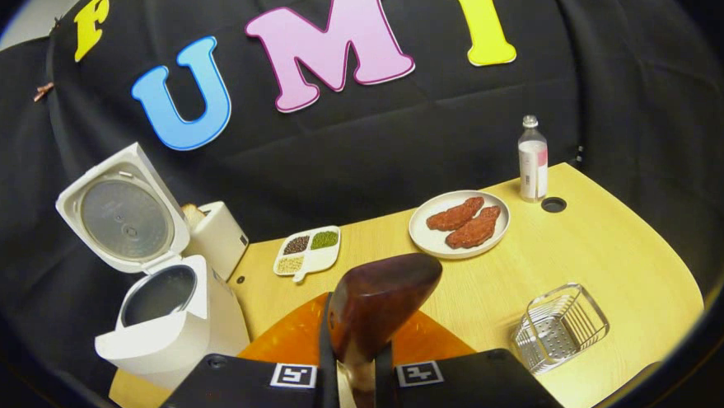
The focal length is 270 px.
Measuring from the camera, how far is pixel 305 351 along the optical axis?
82mm

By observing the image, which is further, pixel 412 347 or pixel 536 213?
pixel 536 213

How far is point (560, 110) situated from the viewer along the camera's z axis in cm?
61.6

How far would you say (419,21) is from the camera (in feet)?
1.602

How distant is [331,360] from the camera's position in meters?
0.078

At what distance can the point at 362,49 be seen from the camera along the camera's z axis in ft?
1.719

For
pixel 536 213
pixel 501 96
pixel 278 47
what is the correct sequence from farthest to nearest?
pixel 501 96 → pixel 278 47 → pixel 536 213

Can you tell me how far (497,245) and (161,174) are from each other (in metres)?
0.910

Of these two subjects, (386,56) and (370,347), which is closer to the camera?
(370,347)

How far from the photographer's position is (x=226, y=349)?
25.8cm

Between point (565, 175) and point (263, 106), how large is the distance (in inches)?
30.43

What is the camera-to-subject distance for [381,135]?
0.644 m

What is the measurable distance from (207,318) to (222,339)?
0.038m

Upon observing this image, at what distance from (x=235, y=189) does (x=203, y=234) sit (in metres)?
0.220

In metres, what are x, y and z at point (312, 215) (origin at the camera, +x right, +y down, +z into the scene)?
(-0.142, 0.039, 0.758)

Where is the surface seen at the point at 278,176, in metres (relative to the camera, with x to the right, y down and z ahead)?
(-0.224, -0.080, 0.688)

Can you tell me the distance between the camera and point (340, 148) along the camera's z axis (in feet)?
2.152

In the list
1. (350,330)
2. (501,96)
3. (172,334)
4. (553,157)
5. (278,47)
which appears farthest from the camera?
(553,157)

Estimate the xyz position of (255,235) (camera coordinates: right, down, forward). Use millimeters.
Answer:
(-333, 118, 787)

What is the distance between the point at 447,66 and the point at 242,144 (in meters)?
0.578

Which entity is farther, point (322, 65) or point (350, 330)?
point (322, 65)

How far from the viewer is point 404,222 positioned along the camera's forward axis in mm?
593

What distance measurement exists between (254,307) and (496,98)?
2.664ft
